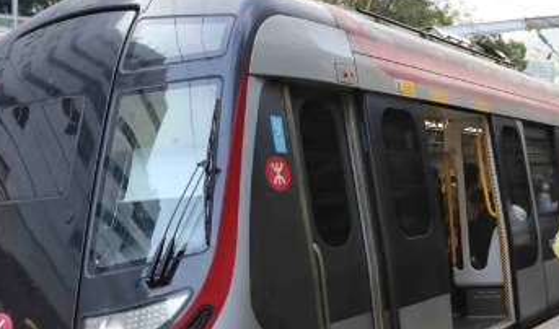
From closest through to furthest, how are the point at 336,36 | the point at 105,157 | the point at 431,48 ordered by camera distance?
1. the point at 105,157
2. the point at 336,36
3. the point at 431,48

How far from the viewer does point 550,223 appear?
836cm

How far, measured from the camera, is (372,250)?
16.8 ft

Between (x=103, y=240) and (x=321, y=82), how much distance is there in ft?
5.16

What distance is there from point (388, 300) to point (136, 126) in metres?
1.95

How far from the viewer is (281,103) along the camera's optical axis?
4.61 m

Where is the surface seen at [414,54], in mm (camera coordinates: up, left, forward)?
(850, -1044, 6314)

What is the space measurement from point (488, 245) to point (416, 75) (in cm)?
256

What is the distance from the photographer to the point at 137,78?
445 cm

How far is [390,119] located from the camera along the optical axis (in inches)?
221

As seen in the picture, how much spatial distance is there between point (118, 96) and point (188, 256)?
3.17 feet

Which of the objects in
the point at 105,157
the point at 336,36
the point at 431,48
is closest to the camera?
the point at 105,157

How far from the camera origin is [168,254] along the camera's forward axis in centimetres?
410

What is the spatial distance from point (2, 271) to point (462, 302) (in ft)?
16.4

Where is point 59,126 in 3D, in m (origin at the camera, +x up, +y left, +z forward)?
(0.20, 1.15, 4.55)

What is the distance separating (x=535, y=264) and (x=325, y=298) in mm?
3987

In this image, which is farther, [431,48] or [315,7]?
[431,48]

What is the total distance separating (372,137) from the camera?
5.32 metres

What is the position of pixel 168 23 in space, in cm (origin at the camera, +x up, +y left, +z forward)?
(76, 59, 458)

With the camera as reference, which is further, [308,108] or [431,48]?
[431,48]

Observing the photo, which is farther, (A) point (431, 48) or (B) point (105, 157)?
(A) point (431, 48)

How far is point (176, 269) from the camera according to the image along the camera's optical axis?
160 inches

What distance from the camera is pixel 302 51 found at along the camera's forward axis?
4780mm
